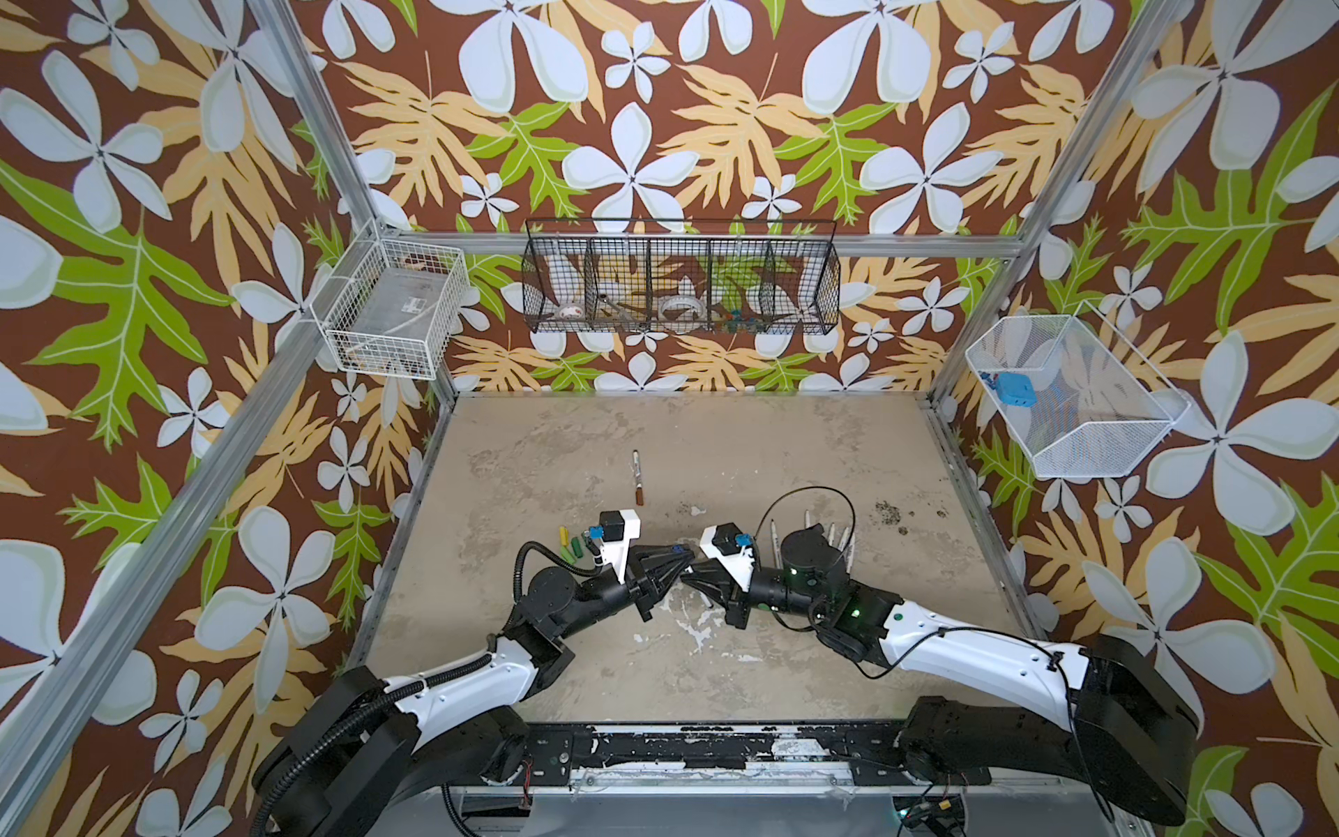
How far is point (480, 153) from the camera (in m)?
0.836
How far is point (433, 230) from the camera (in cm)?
93.7
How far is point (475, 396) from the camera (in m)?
1.249
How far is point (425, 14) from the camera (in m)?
0.699
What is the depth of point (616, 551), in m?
0.653
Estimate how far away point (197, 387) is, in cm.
58.9
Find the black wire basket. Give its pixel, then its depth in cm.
(651, 275), 98.3 cm
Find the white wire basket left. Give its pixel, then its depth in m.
(393, 310), 0.869 m
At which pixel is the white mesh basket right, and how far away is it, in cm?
(1100, 410), 78.7 cm
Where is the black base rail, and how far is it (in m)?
(802, 755), 0.766 m
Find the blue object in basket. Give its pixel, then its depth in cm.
(1015, 388), 87.3 cm
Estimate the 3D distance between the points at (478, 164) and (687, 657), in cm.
89.1
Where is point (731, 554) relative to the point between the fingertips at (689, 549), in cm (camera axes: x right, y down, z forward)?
5.0, -1.0, -7.9
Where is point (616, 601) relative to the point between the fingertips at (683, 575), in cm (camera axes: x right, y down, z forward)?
-9.0, 1.6, -7.0
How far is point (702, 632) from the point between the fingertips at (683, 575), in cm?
19.3
